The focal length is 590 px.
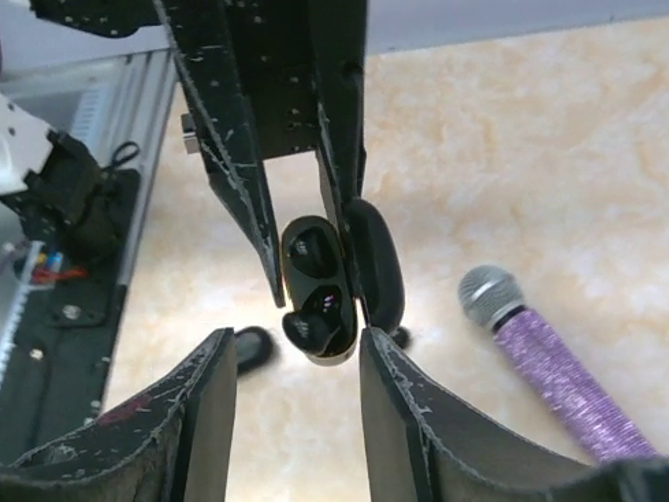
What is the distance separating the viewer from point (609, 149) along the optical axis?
0.590m

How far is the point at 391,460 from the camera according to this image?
93mm

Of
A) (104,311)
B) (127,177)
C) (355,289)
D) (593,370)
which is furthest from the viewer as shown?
(127,177)

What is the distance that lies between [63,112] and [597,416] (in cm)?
71.4

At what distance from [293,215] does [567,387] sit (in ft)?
1.020

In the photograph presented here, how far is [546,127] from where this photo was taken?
0.617 m

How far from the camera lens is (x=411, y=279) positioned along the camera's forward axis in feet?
1.825

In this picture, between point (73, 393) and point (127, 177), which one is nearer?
point (73, 393)

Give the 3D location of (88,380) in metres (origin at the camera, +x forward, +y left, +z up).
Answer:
(0.560, 0.238, -0.126)

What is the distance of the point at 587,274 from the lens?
1.729 ft

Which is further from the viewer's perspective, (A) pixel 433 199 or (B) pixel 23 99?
(B) pixel 23 99

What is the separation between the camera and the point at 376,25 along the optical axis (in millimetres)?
754

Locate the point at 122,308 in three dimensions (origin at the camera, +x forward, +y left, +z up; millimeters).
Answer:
(599, 218, -59)

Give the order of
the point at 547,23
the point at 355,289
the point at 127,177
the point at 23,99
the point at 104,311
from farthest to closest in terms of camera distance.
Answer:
1. the point at 23,99
2. the point at 547,23
3. the point at 127,177
4. the point at 104,311
5. the point at 355,289

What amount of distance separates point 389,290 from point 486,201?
417 mm

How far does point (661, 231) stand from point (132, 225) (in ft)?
1.736

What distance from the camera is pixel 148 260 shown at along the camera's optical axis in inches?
24.55

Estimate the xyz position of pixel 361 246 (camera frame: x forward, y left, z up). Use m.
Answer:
(0.200, -0.009, 0.001)

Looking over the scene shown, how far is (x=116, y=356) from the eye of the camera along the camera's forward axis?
57.2cm

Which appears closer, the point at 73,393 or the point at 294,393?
the point at 294,393

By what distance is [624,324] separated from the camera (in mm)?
498

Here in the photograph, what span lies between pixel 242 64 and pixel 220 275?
388 millimetres

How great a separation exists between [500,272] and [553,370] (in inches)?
3.50
